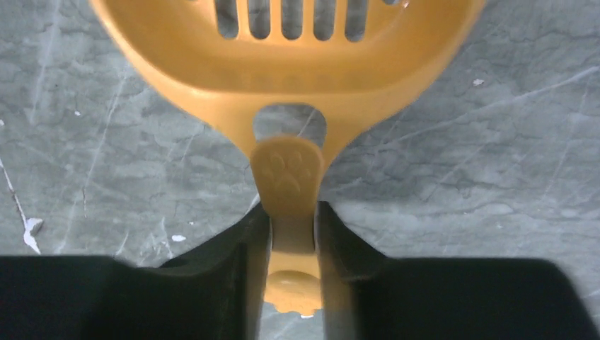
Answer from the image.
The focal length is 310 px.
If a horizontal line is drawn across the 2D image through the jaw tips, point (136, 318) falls below it.
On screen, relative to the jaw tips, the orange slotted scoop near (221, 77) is higher.
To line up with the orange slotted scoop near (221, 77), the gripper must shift left.
